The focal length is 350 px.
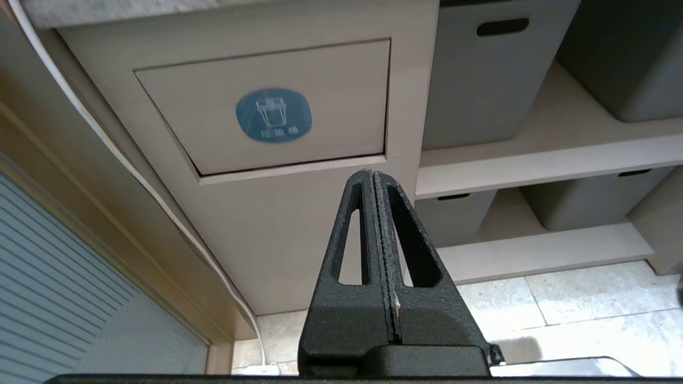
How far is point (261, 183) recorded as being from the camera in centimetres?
54.3

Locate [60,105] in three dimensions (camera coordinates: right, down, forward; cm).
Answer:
(-29.0, -9.3, 35.1)

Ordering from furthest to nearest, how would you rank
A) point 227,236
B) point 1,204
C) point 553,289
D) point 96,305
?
point 553,289
point 227,236
point 96,305
point 1,204

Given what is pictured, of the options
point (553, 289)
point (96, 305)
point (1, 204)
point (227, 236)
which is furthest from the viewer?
point (553, 289)

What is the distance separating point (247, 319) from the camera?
2.800 ft

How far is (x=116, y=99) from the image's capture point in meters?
0.398

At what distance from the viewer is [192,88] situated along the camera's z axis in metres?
0.409

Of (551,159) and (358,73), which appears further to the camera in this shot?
(551,159)

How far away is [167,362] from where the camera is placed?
2.052ft

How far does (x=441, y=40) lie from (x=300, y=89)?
0.245m

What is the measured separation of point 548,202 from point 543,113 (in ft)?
1.087

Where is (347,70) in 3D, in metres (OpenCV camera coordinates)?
(0.007, -0.154, 0.423)

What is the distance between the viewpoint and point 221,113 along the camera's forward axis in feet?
1.455

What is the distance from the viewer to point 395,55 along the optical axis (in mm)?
415

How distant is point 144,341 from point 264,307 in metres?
0.342

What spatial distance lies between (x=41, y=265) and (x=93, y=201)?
0.091 meters

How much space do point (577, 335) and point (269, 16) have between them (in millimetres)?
1017

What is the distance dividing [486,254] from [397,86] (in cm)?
73.2

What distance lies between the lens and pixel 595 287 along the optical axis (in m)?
0.955

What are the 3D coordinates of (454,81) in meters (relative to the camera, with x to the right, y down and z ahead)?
(0.189, -0.193, 0.583)

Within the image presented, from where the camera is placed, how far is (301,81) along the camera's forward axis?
425 mm

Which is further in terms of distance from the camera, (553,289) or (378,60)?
(553,289)

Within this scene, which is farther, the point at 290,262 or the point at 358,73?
the point at 290,262
